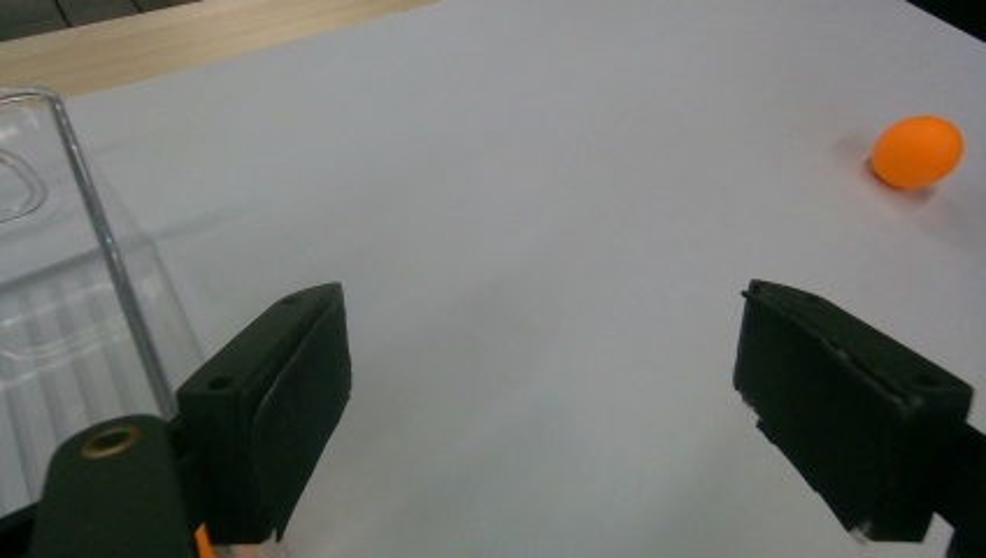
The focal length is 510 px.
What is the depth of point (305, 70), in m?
0.290
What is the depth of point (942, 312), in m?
0.252
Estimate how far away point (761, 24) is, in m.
0.383
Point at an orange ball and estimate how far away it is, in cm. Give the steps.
Pixel: (915, 156)
Edge pixels: (916, 117), (916, 187)
Apparent size = 187 - 117 = 70 px
Physical size ~ 3.8 cm
Depth = focal length * physical size / apparent size = 510 * 3.8 / 70 = 27.7 cm
